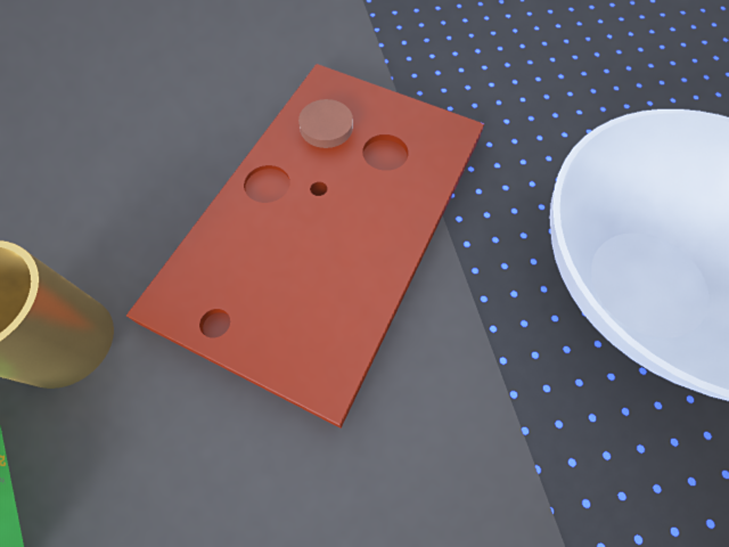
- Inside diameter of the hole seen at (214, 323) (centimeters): 1.6
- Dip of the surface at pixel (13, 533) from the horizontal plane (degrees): 90
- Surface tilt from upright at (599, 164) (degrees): 32
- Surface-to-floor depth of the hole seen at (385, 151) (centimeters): 0.5
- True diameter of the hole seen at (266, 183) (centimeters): 2.7
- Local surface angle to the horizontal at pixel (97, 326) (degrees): 89
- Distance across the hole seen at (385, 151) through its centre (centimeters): 2.9
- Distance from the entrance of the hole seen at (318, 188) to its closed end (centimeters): 1.1
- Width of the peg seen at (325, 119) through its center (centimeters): 3.4
